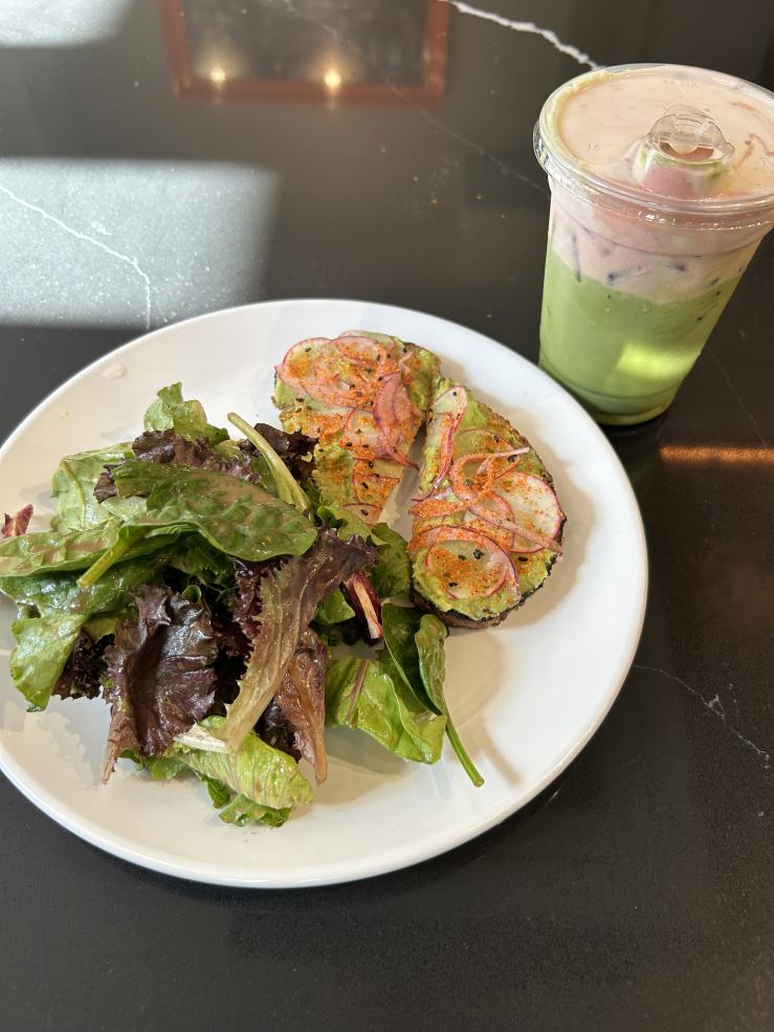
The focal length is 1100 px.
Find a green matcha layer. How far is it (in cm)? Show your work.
Pixel: (622, 342)
Endpoints: (540, 331), (700, 352)
Span in the image = √((700 - 540)² + (352 - 331)²) = 161 px
Real span ≈ 7.2 cm
Distance = focal length · real span / span in the image = 1100 · 7.2 / 161 = 49.2 cm
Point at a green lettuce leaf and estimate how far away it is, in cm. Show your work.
Pixel: (217, 510)
Endpoints: (116, 476), (311, 542)
Span in the image = √((311 - 116)² + (542 - 476)²) = 206 px
Real span ≈ 7.7 cm
Distance = focal length · real span / span in the image = 1100 · 7.7 / 206 = 41.1 cm
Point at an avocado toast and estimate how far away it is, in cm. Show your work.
Pixel: (480, 514)
Endpoints: (465, 387), (486, 623)
Span in the image = √((486 - 465)² + (623 - 387)²) = 237 px
Real span ≈ 10.3 cm
Distance = focal length · real span / span in the image = 1100 · 10.3 / 237 = 47.8 cm
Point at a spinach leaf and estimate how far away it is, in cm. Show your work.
Pixel: (435, 684)
Endpoints: (422, 617), (477, 787)
Span in the image = √((477 - 422)² + (787 - 617)²) = 179 px
Real span ≈ 7.0 cm
Distance = focal length · real span / span in the image = 1100 · 7.0 / 179 = 43.0 cm
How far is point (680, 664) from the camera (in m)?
0.474
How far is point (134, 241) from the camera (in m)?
0.654
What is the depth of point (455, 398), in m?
0.508
